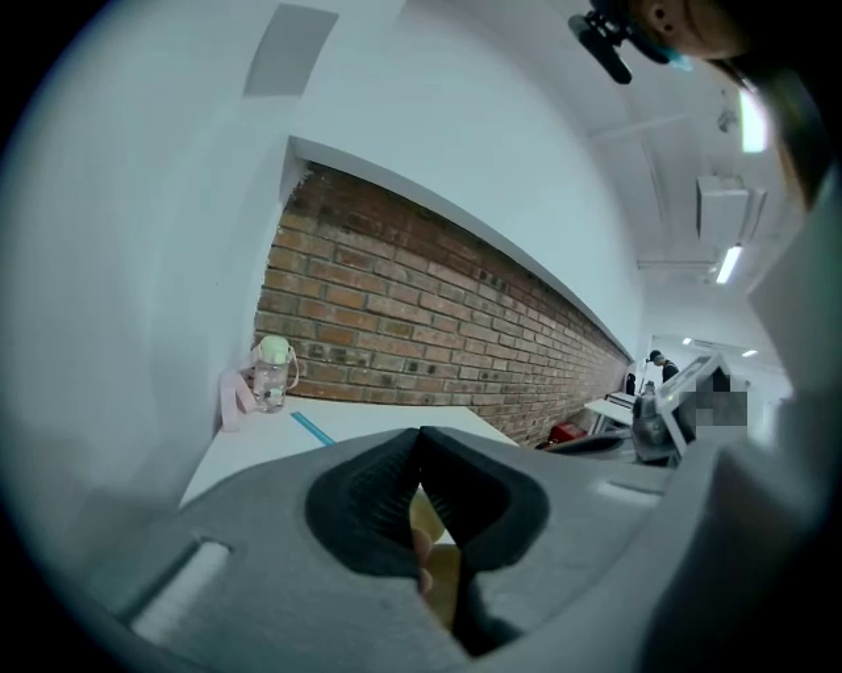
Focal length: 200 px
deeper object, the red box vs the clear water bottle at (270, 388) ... the red box
